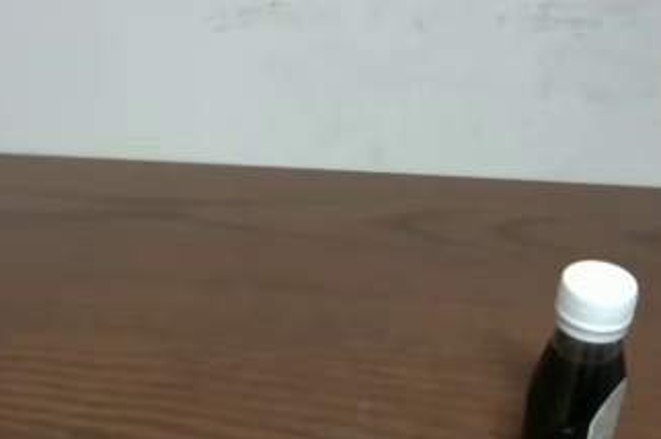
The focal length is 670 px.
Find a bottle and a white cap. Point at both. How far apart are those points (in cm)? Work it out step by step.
Bottle: pixel (579, 380), depth ≈ 26.8 cm
White cap: pixel (598, 288), depth ≈ 25.6 cm
Offset across the image ≈ 3.8 cm
Depth offset = 26.8 - 25.6 = 1.2 cm
Straight-line distance = sqrt(offset across the image^2 + depth offset^2) = sqrt(3.8^2 + 1.2^2) = 4.0 cm
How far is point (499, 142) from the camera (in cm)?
58.3
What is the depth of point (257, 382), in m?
0.372
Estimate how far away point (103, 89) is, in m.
0.595
